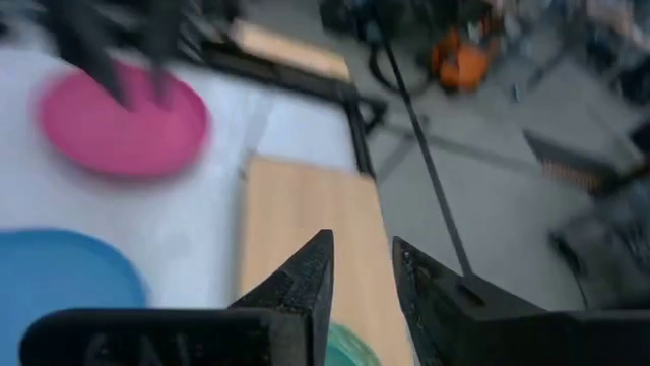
[request] Along the approach direction, how far is the pink plate near (138,141) past the fingertips? A rough figure will do. Use a full sentence.
[reply] The axial distance from the jaws to the pink plate near (138,141) is 31 cm.
[request] What forward distance along the gripper's axis separates the fingertips from the blue plate near (64,270)? A rough figure will do. Use a full sentence.
[reply] The remaining forward travel before the fingers are even with the blue plate near (64,270) is 15 cm.
[request] By how much, and which way, is the blue plate near (64,270) off to the side of the gripper? A rough figure will do. Use a full sentence.
[reply] In the left-right direction, the blue plate near (64,270) is displaced from the claw by 25 cm to the left.
[request] The pink plate near (138,141), left or right of the fingertips, and how much? A rough figure will do. Use a full sentence.
[reply] With respect to the gripper tips, the lateral displacement of the pink plate near (138,141) is 25 cm to the left.
